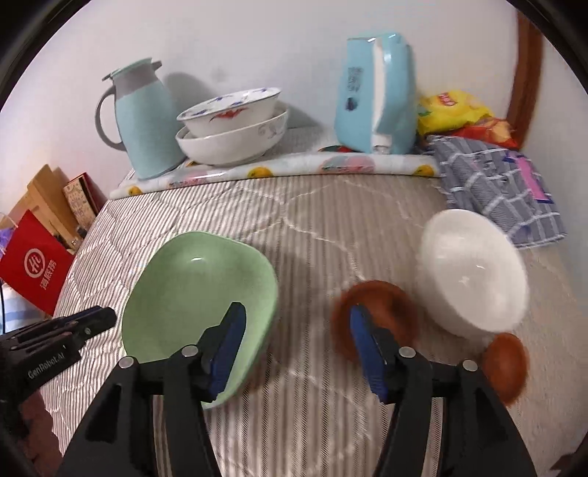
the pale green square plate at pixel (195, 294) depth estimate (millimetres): 203
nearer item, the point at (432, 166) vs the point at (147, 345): point at (147, 345)
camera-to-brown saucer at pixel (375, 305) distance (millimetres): 176
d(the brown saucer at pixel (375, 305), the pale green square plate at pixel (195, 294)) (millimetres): 167
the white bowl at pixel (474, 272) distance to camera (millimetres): 181
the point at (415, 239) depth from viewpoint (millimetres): 236
